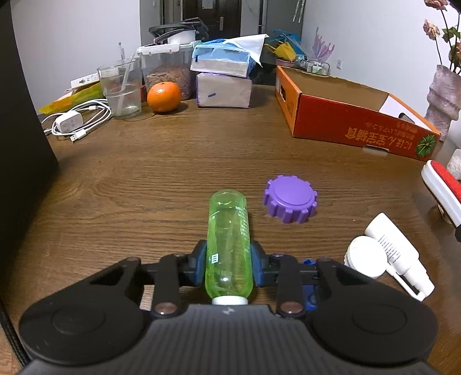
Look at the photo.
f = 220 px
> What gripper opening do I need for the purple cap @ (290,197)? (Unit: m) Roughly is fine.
0.05m
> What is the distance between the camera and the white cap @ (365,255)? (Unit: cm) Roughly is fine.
15cm
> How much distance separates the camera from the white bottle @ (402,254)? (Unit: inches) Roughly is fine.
6in
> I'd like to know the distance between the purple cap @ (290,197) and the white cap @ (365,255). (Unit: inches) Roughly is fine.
3in
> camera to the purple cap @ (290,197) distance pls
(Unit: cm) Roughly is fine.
20cm
